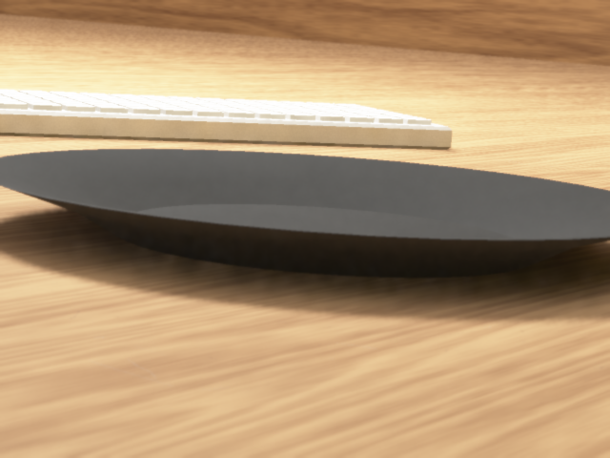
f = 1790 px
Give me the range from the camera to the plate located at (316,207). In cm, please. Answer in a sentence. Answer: The depth is 70.4cm.
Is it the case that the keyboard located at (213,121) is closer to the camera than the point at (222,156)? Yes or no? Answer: No.
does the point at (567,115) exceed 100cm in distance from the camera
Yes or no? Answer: Yes.
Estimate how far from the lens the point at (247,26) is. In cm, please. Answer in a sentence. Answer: It's 339.7cm away.
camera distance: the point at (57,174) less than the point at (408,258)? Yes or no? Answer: No.
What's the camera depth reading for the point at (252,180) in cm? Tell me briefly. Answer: Depth: 72.1cm.
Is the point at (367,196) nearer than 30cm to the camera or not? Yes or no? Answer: No.
